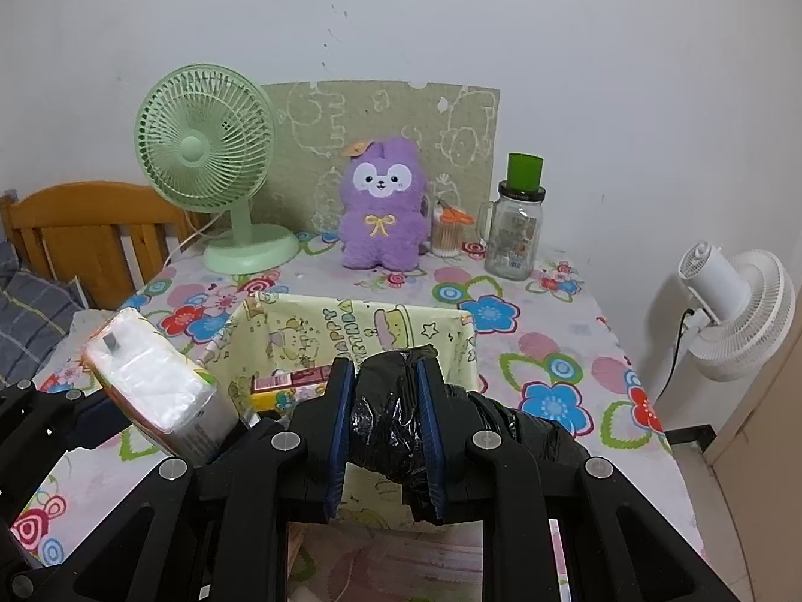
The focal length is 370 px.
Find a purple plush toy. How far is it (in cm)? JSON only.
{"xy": [384, 213], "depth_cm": 54.4}
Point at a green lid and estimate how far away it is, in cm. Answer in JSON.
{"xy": [526, 172], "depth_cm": 47.8}
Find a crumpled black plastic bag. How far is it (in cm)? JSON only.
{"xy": [393, 418], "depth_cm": 10.4}
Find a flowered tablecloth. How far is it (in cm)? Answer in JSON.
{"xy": [555, 394], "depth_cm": 33.8}
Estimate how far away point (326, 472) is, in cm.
7.1
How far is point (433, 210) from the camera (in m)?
0.60
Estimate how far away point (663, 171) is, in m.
0.55
